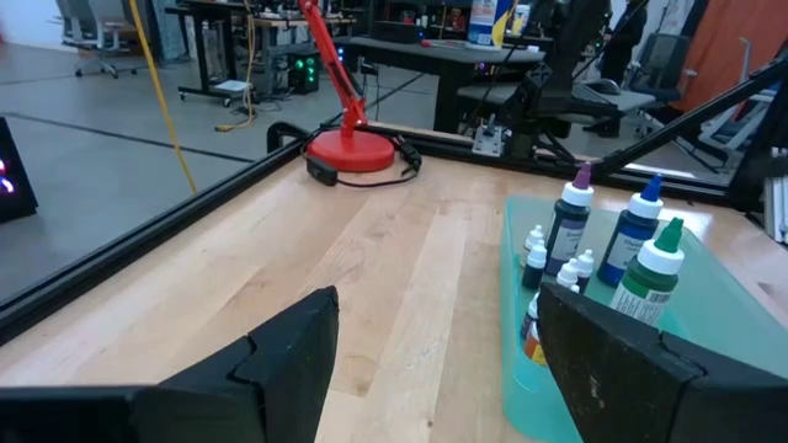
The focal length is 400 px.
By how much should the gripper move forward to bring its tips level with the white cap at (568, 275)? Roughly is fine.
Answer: Approx. 22 cm.
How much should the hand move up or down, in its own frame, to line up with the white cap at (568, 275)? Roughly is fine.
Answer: 11 cm down.
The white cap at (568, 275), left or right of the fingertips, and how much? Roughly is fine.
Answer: 14 cm to the right.
